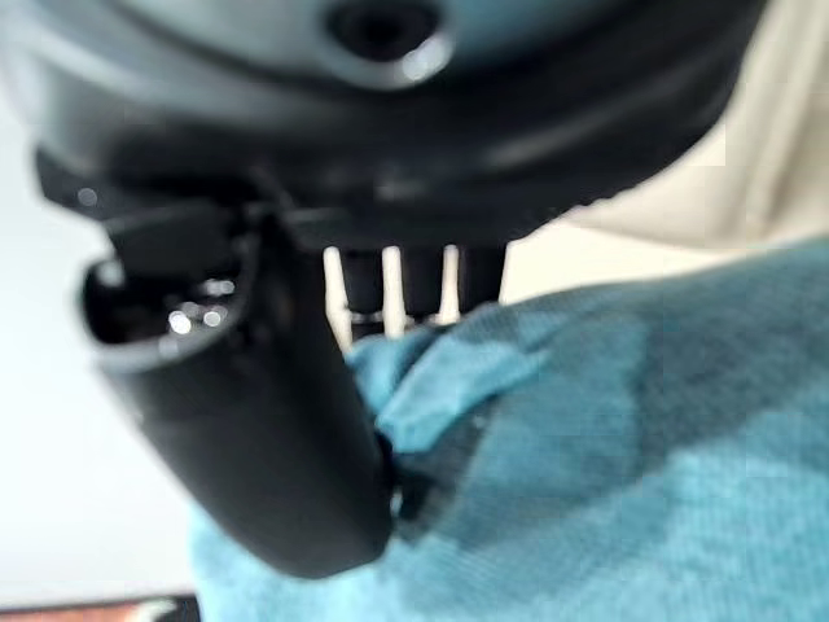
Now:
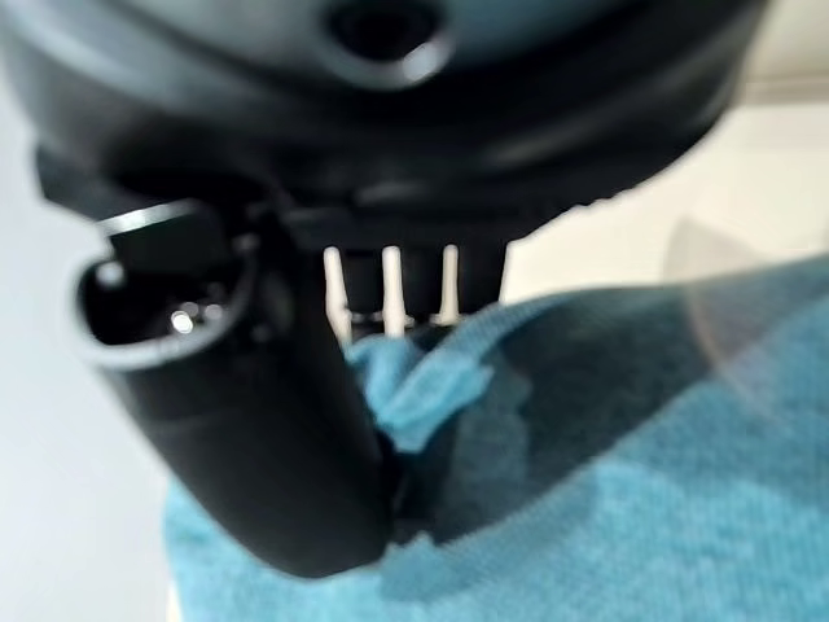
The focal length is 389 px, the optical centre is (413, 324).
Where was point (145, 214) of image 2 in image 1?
moved
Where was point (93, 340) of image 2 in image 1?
on the gripper
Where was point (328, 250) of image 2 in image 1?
on the gripper
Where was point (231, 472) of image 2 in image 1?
on the gripper
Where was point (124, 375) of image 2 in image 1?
on the gripper
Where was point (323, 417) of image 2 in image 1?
on the gripper
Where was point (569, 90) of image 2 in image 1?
on the gripper
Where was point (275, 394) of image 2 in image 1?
on the gripper
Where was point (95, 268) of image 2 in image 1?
on the gripper
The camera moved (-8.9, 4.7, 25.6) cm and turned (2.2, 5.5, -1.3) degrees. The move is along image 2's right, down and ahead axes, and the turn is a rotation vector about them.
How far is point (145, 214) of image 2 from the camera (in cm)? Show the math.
Same point in image 1: it moved, so can't triangulate
Depth by eye ≈ 5.3 cm
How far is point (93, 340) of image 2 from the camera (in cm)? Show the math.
Same point in image 1: it moves with the camera, so can't triangulate
Depth by eye ≈ 5.4 cm
